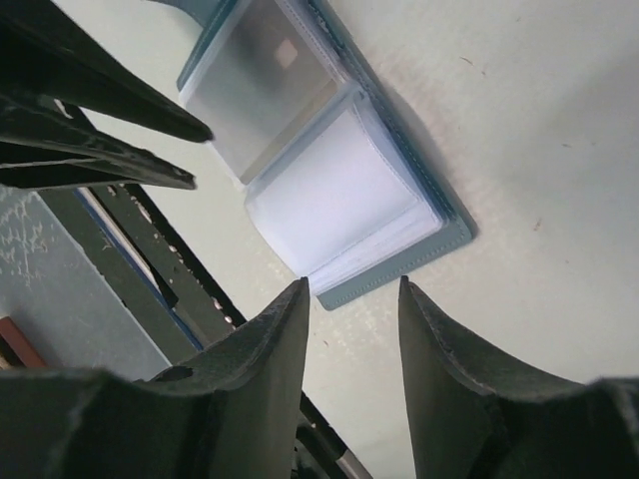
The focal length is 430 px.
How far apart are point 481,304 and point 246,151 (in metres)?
0.142

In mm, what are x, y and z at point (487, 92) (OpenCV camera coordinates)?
(64, -56, 158)

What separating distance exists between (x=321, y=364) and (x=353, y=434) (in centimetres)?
5.9

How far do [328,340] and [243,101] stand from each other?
0.491 feet

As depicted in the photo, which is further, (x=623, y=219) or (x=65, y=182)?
(x=65, y=182)

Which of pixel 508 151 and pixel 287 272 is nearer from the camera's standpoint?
pixel 508 151

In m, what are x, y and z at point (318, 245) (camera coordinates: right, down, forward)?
(0.000, 0.003, 0.223)

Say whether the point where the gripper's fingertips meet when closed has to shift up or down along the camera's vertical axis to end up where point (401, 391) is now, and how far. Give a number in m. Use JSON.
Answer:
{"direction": "down", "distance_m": 0.073}

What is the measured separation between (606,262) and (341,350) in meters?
0.160

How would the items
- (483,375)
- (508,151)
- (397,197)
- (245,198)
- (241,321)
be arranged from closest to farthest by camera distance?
(483,375)
(508,151)
(397,197)
(245,198)
(241,321)

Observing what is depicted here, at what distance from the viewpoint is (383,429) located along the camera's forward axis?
10.86 inches

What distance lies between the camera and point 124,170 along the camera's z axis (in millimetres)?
181

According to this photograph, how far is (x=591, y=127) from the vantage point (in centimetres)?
14.2

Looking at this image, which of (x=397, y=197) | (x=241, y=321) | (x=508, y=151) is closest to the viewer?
(x=508, y=151)

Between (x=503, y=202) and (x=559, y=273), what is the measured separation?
0.038m

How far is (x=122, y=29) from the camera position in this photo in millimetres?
265

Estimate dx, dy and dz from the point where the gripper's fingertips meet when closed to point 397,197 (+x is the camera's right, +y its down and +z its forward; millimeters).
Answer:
(23, -35, 37)

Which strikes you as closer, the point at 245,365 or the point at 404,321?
the point at 245,365

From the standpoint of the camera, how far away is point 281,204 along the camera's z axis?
0.228 meters

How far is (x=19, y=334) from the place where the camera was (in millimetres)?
648

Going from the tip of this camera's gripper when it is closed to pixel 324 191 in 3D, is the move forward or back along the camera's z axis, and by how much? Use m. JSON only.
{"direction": "forward", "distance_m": 0.060}

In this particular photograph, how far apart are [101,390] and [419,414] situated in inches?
3.16

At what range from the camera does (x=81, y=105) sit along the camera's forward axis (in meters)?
0.189

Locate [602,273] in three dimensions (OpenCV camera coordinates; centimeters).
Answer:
(11.1, 1.4, 15.9)

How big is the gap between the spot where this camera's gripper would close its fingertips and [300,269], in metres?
0.091

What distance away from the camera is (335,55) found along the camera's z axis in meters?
0.182

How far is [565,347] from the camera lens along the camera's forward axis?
0.180m
